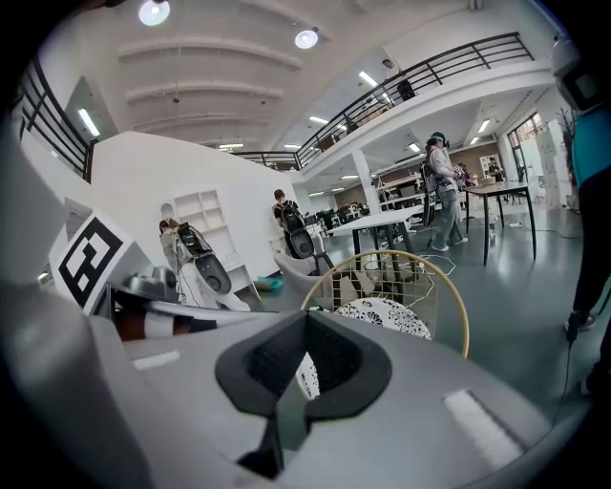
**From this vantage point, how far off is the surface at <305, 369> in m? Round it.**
0.4 m

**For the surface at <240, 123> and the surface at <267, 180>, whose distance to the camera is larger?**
the surface at <240, 123>

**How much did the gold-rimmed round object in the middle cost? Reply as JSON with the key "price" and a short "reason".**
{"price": null, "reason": "The photo does not show what it cost, so I can't tell."}

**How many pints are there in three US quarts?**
Six pints

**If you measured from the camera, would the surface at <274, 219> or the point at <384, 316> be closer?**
the point at <384, 316>

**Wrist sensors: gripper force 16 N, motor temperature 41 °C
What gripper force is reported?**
16 N

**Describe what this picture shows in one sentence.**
A fisheye view past a grey gripper shows a large white two-level room where several people, some wearing dark backpacks, stand near tables and shelves.

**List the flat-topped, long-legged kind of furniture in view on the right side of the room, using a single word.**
Tables

